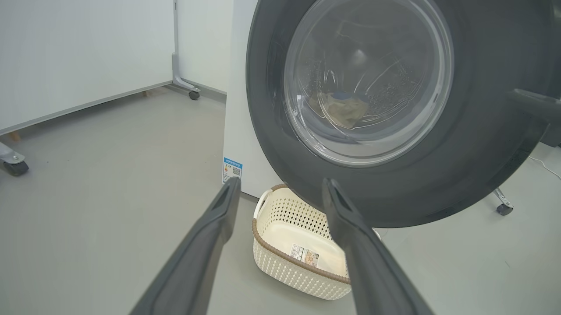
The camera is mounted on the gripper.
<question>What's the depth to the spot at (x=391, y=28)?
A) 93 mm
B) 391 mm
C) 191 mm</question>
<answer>B) 391 mm</answer>
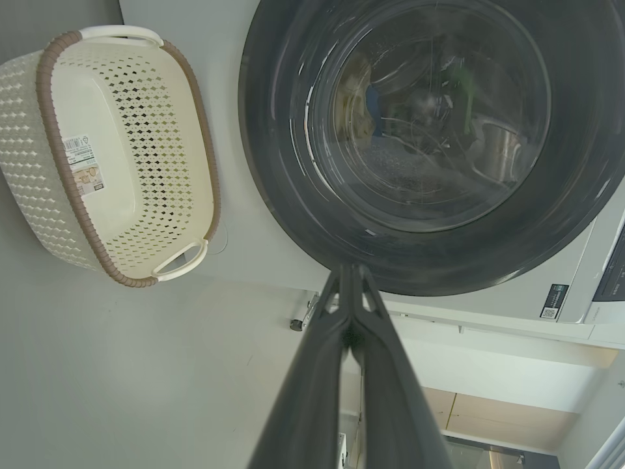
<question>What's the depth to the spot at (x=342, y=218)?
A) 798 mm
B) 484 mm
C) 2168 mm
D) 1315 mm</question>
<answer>B) 484 mm</answer>
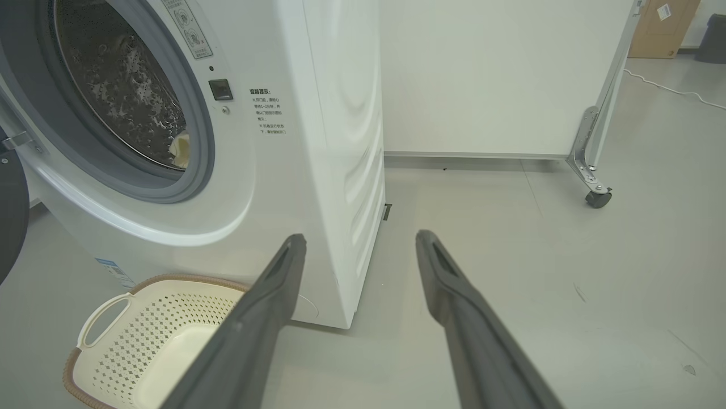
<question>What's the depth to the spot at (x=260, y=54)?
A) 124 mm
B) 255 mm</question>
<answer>B) 255 mm</answer>
